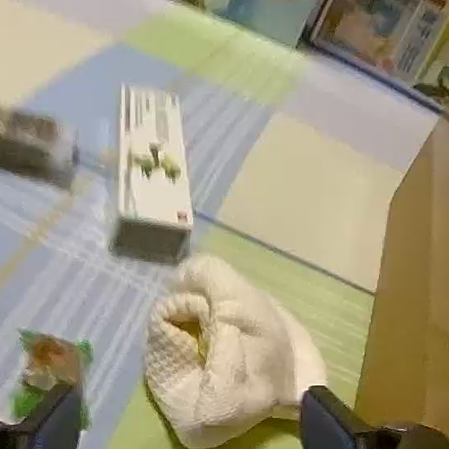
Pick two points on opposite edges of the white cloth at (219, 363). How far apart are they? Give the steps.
True size ≈ 6.2 cm
Edges: (169, 422), (274, 299)
Apparent size = √((274 - 169)² + (422 - 299)²) = 162 px
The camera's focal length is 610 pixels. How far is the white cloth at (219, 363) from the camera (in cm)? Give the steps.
Depth = focal length × true size / apparent size = 610 × 6.2 / 162 = 23.3 cm
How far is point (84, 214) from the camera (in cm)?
31.9
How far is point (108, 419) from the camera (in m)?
0.232
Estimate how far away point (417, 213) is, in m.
0.338
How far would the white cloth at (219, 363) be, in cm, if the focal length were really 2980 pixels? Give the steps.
Depth = focal length × true size / apparent size = 2980 × 6.2 / 162 = 114.0 cm
